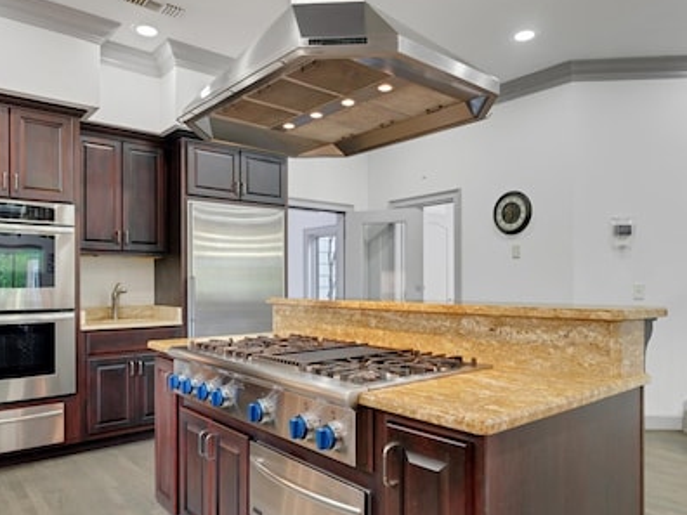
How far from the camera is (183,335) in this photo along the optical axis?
4008 mm

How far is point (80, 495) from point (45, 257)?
1596 millimetres

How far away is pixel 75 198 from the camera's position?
3589 mm

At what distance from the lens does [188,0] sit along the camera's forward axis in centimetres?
337

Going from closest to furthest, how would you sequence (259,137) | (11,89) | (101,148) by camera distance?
(259,137) < (11,89) < (101,148)

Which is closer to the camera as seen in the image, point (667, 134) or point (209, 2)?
point (209, 2)

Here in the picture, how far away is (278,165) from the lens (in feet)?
14.9

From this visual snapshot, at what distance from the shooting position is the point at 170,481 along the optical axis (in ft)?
7.75

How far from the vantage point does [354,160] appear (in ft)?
19.3

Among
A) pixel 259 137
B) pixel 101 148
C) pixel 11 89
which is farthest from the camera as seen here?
pixel 101 148

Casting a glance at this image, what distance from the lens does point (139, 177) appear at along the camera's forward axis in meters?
4.14

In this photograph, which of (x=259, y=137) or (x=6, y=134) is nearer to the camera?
(x=259, y=137)

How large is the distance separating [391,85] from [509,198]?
3125mm

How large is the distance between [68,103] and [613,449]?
3756mm

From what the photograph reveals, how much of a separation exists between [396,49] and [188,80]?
3093 mm

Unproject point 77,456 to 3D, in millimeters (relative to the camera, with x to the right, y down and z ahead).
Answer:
(-1893, 1422, 3482)

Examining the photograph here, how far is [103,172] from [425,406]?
3591 mm

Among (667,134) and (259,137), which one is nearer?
(259,137)

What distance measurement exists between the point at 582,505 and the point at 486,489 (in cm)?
44

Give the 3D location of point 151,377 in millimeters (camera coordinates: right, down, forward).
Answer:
(-1488, 935, 3847)

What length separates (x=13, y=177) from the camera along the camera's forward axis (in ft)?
11.0

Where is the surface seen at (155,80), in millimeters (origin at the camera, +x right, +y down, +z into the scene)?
(-1569, -1461, 4296)

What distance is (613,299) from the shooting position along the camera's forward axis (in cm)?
417
